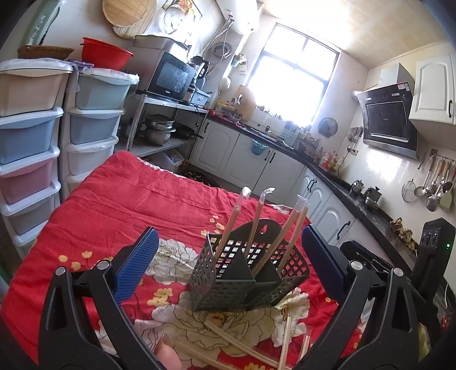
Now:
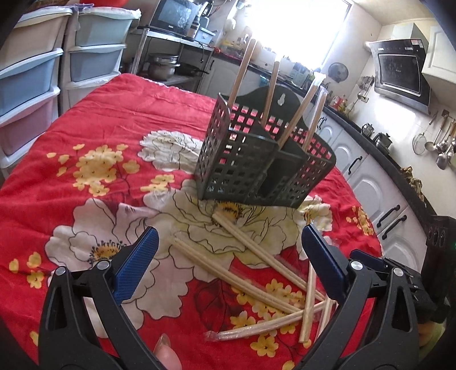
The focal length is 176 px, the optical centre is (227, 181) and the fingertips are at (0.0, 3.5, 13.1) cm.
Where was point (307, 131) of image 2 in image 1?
[288, 246]
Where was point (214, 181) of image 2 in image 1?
[205, 302]
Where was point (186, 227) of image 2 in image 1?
[184, 332]
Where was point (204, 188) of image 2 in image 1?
[197, 305]
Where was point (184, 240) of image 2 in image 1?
[184, 342]
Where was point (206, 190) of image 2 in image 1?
[199, 306]
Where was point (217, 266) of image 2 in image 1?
[208, 358]
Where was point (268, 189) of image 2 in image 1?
[249, 299]
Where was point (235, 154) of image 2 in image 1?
[221, 290]
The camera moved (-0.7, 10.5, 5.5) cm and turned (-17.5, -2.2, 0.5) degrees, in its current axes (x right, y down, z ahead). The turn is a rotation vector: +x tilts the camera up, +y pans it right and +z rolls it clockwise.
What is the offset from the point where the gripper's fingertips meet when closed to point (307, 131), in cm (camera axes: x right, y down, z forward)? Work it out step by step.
Same point in image 1: (288, 246)
Lens distortion: too large to triangulate
Estimated depth ≈ 25.7 cm
Right of the camera ≈ 13.1 cm
Down from the camera ≈ -8.1 cm
Offset = (right, down, depth) - fingertips = (13.1, -8.1, 25.7) - (0.0, 3.5, 13.1) = (13.1, -11.6, 12.6) cm
Would the fingertips close on that exact spot? no
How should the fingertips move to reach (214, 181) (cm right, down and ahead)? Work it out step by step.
Same point in image 1: (205, 302)
Lens distortion: too large to triangulate
Estimated depth ≈ 19.9 cm
Right of the camera = (x - centre x) × depth / focal length = (214 - 227) × 19.9 / 176 = -1.5 cm
Down from the camera = (y - centre y) × depth / focal length = (181 - 181) × 19.9 / 176 = 0.0 cm
Offset = (right, down, depth) - fingertips = (-1.5, 0.0, 19.9) - (0.0, 3.5, 13.1) = (-1.5, -3.5, 6.8) cm
Would the fingertips close on that exact spot? no
